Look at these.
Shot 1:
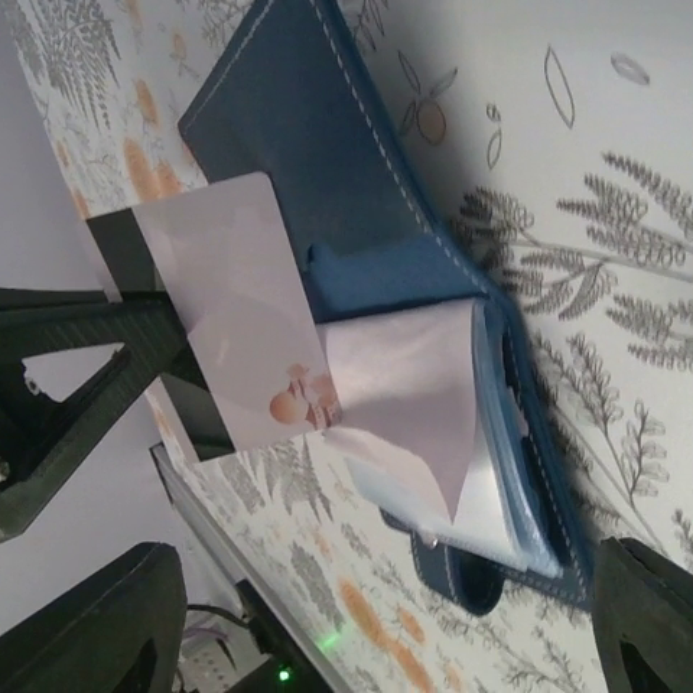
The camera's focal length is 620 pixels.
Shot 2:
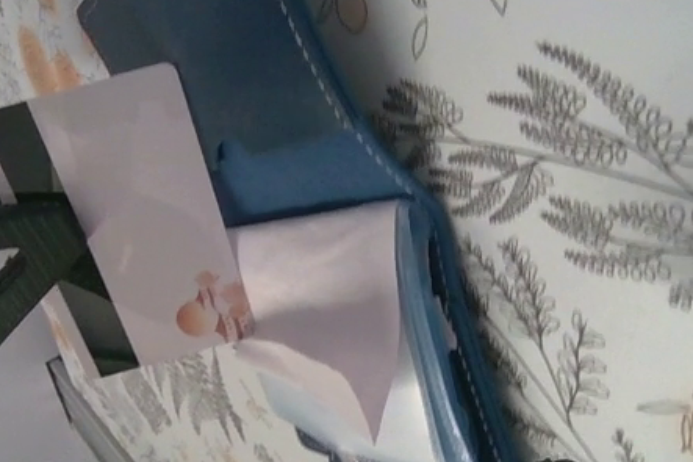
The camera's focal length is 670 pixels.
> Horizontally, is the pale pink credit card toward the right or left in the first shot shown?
Left.
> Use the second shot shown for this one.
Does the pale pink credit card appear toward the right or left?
Left.
